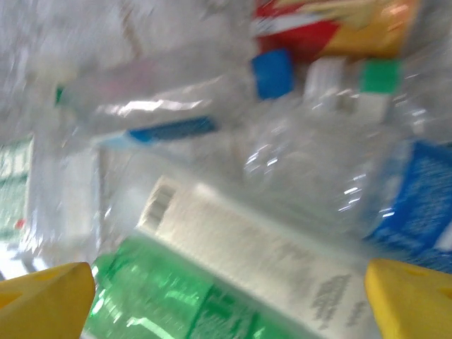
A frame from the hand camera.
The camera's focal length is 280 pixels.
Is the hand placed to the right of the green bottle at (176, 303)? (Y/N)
Y
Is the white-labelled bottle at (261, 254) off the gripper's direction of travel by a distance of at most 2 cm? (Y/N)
N
